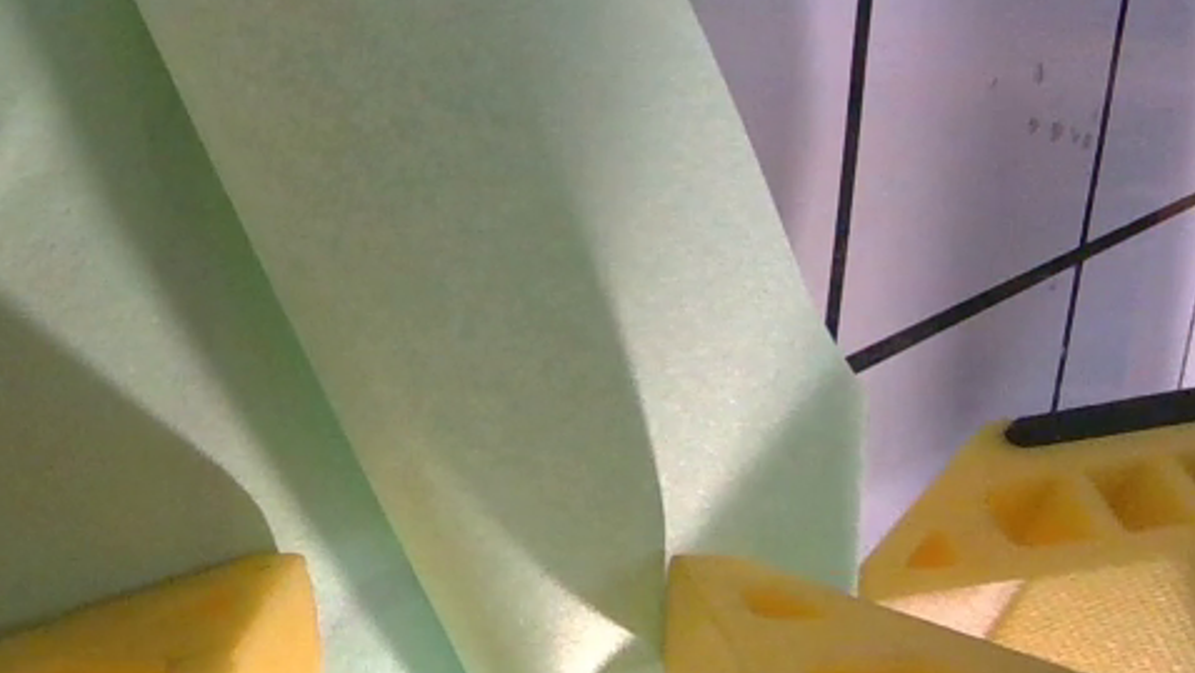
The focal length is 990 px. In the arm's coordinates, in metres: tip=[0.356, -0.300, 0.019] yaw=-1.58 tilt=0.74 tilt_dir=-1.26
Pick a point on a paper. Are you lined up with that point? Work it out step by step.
Paper: pixel (421, 211)
Where the gripper would land, going straight down: (480, 601)
Error right in the image ≈ -0.007 m
Error up in the image ≈ 0.039 m
Image right, in the arm's axes = (cos(yaw), sin(yaw)) = (cos(-1.58), sin(-1.58)) = (-0.009, -1.000)
Image up, in the arm's axes = (-sin(yaw), cos(yaw)) = (1.000, -0.009)
Move = error right × image right + error up × image up = -0.007 × (-0.009, -1.000) + 0.039 × (1.000, -0.009) = (0.039, 0.007) m
Goal = tip + move = (0.356, -0.300) + (0.039, 0.007) = (0.395, -0.293) m
Length of the move = √(0.039² + 0.007²) = 0.040 m
Lined up (within 0.02 m)? 0.040 ≥ 0.02, so no
